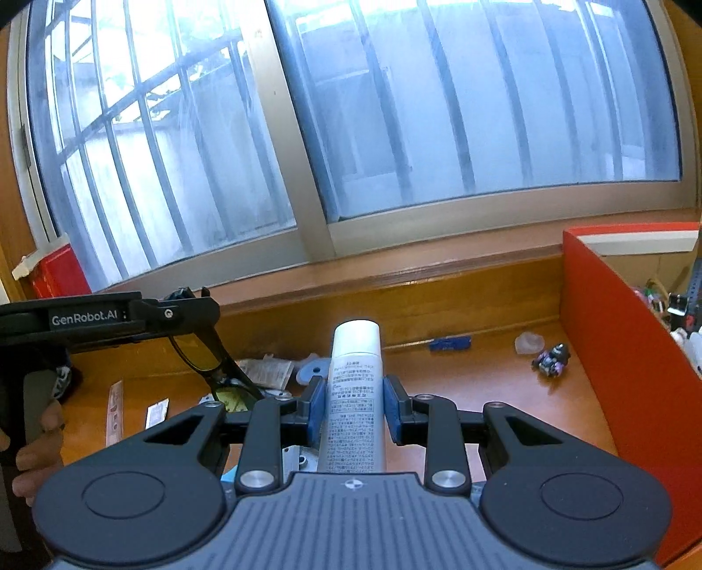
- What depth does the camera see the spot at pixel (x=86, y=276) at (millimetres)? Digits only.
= 663
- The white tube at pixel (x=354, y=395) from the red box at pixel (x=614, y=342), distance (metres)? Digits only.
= 0.221
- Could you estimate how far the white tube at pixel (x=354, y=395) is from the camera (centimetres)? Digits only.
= 12.4
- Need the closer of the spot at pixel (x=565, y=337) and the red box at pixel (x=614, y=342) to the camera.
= red box at pixel (x=614, y=342)
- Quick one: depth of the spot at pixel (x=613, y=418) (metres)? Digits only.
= 0.197
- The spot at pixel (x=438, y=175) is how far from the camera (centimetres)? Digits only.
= 53.1
